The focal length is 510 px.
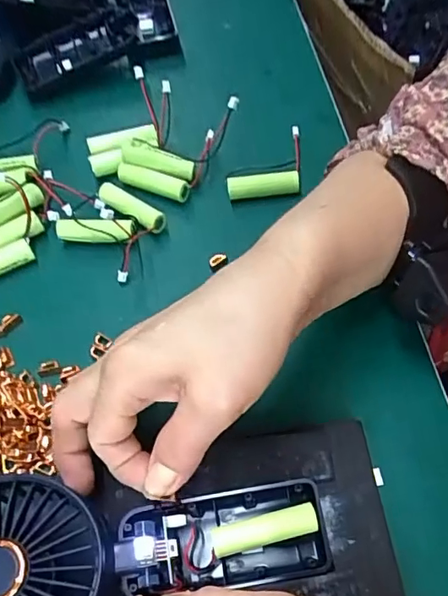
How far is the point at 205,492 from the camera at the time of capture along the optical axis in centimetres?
23.5

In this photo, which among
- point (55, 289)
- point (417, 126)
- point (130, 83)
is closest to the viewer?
point (417, 126)

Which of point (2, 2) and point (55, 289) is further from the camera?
point (2, 2)

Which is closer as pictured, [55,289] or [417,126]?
[417,126]

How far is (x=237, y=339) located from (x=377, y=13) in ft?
1.871

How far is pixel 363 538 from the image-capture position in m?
0.224

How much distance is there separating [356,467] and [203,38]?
0.383 m

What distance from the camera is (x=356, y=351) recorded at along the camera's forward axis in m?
0.287

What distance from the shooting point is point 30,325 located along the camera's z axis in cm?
35.3

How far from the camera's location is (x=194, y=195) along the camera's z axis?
1.317 feet

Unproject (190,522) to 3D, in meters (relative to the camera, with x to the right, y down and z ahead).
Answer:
(-0.016, 0.106, 0.225)

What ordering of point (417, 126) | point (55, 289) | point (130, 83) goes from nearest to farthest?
point (417, 126)
point (55, 289)
point (130, 83)

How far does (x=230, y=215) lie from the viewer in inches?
15.49

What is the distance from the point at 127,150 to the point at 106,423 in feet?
0.772

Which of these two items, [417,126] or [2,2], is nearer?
[417,126]

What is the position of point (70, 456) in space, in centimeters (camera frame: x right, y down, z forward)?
(-7.7, 8.2, 25.5)

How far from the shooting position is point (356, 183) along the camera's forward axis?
0.929 ft

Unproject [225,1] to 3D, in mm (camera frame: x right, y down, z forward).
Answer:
(7, -235, 511)

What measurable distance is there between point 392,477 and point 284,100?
0.983 feet

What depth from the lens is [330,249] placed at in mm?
244

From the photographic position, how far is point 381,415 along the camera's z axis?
0.919ft

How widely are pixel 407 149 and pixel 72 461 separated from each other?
0.239 metres

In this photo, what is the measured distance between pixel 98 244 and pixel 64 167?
0.258 feet
